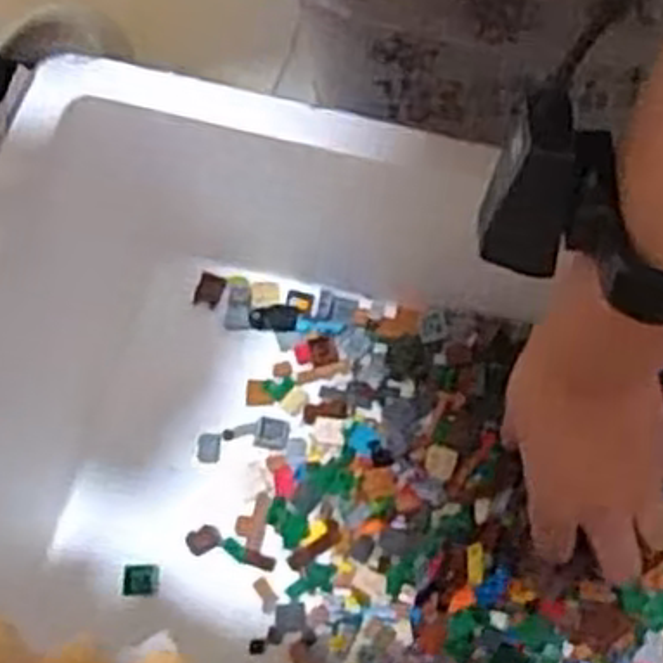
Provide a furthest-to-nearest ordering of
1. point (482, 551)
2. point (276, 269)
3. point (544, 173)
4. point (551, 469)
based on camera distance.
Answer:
point (276, 269)
point (482, 551)
point (551, 469)
point (544, 173)

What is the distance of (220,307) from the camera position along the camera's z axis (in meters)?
0.694

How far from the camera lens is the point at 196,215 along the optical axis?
25.06 inches

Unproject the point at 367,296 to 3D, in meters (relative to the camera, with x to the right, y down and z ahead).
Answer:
(0.022, -0.021, 0.682)

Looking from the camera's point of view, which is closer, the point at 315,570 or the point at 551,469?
the point at 551,469

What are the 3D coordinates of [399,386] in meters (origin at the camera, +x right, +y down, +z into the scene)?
(0.039, 0.032, 0.663)

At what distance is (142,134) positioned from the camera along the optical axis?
0.565m

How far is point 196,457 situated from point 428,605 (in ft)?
0.508

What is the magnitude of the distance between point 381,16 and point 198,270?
0.763 ft

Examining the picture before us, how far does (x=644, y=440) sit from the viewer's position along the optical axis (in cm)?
53.4

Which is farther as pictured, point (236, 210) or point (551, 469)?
point (236, 210)

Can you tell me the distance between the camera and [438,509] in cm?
63.4

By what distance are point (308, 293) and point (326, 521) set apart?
136mm

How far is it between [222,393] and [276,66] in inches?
9.38

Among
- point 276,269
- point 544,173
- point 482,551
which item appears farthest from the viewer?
point 276,269

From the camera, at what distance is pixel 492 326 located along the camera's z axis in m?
0.654

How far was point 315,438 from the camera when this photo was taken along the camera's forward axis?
661 mm

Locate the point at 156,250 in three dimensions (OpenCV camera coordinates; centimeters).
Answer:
(-10.0, -4.7, 68.2)

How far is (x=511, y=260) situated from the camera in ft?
1.433

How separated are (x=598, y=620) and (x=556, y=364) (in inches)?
6.68

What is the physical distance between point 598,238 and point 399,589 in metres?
0.283

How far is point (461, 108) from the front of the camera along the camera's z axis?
594 millimetres
